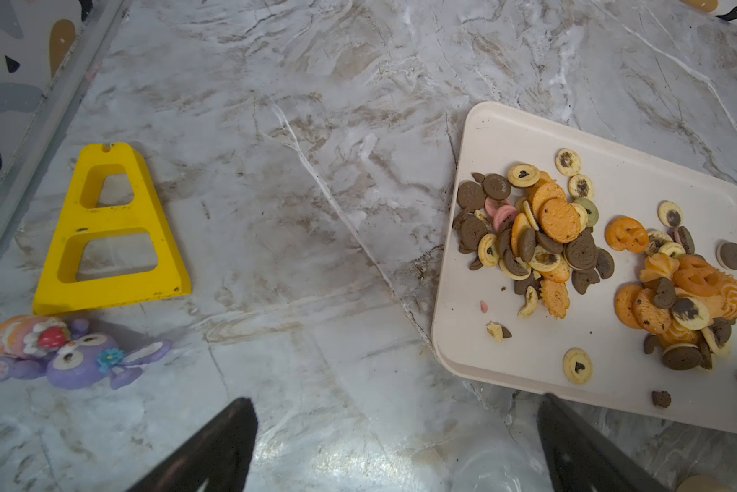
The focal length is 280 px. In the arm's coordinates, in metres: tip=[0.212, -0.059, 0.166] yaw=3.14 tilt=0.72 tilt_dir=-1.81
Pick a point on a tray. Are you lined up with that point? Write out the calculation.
Tray: pixel (507, 136)
Where the gripper would land if lowered vertically: (361, 354)
Error right in the image: about 0.155 m
Error up in the image: about 0.213 m
Image right, in the arm's axes = (cos(yaw), sin(yaw)) = (cos(3.14), sin(3.14)) = (-1.000, 0.002)
Image up, in the arm's axes = (-sin(yaw), cos(yaw)) = (-0.002, -1.000)
Move = error right * image right + error up * image up = 0.155 * (-1.000, 0.002) + 0.213 * (-0.002, -1.000) = (-0.155, -0.213) m
Target = tip + move = (0.212, -0.059) + (-0.155, -0.213) = (0.057, -0.272) m
Distance to move = sqrt((-0.155)^2 + (-0.213)^2) = 0.263 m
Lined up (within 0.02 m)? 0.263 >= 0.02, so no
